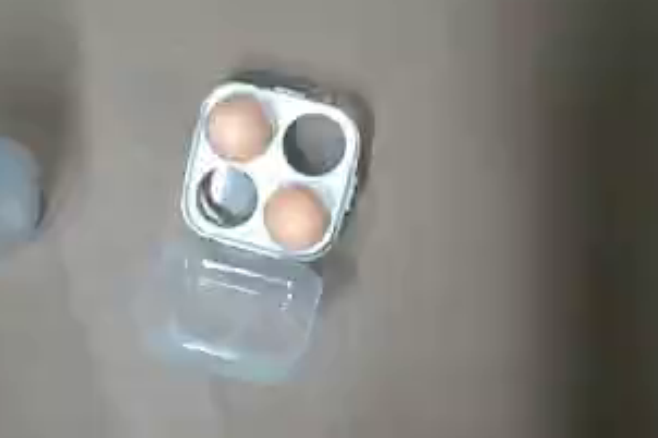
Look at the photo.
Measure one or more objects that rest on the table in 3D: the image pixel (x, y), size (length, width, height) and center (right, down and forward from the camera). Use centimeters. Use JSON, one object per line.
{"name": "small egg carton", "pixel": [314, 144], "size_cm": [10.9, 10.9, 2.9], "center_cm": [-3.7, -3.3, 56.2]}

